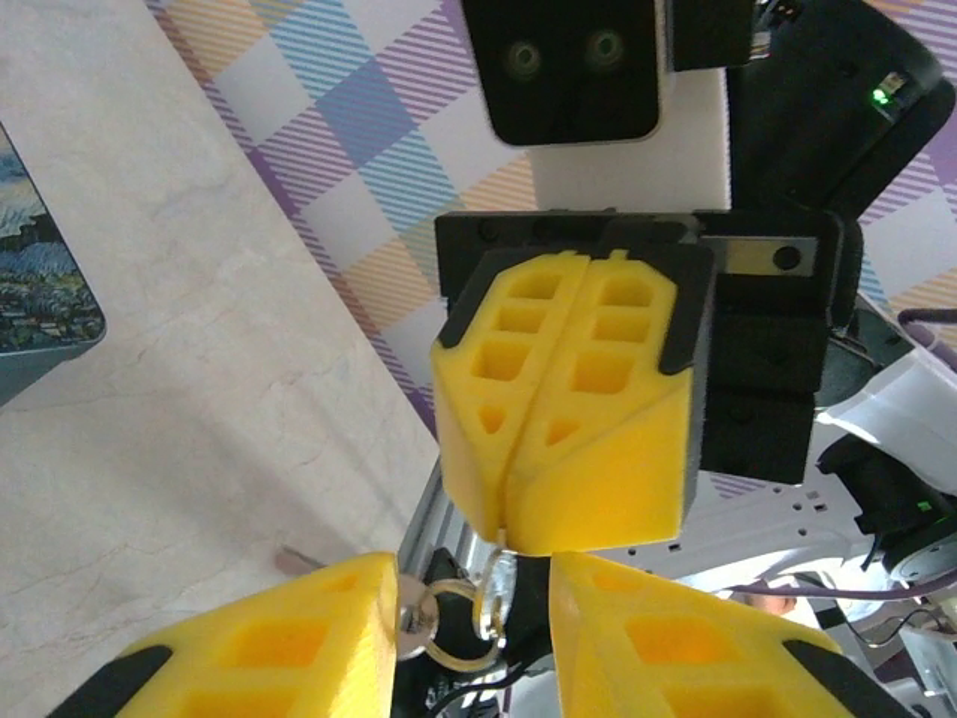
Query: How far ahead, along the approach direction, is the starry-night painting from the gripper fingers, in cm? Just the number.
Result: 15.4
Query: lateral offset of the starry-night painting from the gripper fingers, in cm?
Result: left 17.1
